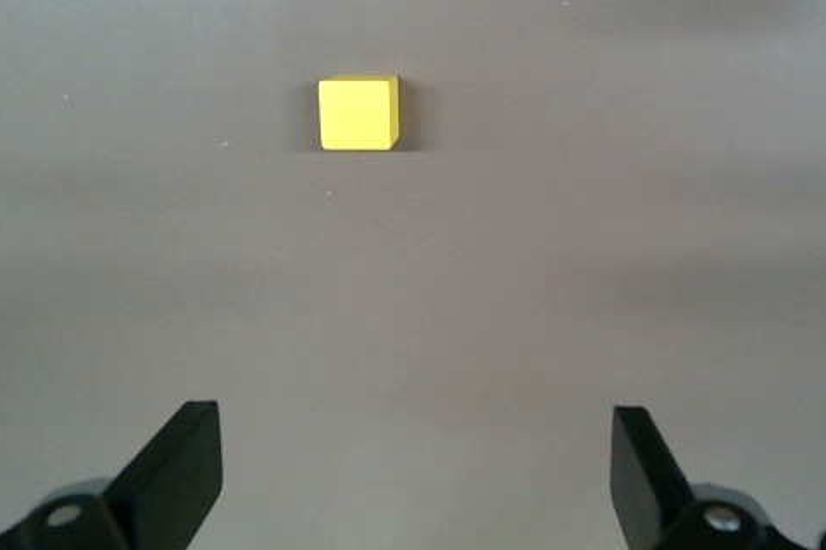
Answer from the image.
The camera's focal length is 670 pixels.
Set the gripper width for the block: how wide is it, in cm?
5.9 centimeters.
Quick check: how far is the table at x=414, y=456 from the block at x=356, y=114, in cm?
31.5 centimeters.
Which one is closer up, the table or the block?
The block.
